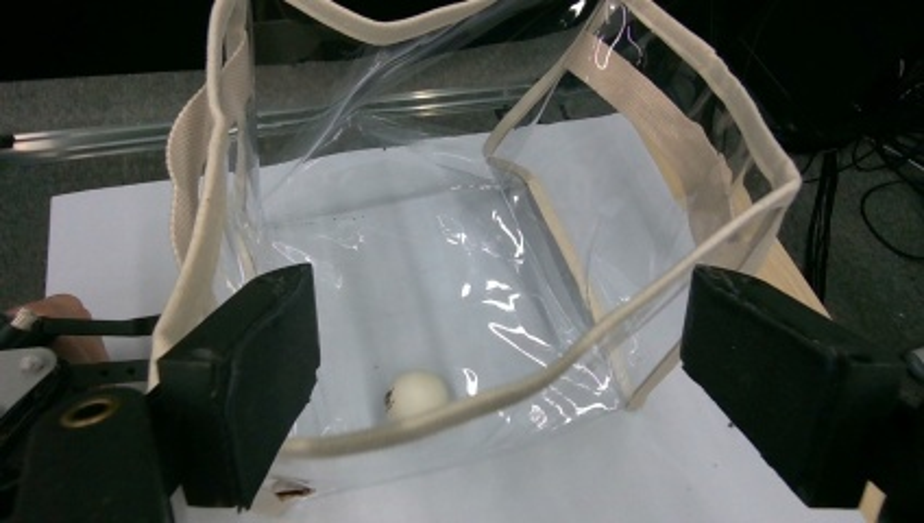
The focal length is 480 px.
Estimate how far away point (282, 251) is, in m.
0.362
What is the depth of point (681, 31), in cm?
25.7
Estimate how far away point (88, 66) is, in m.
1.137
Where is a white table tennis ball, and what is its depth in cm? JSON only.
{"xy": [419, 393], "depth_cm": 31.6}
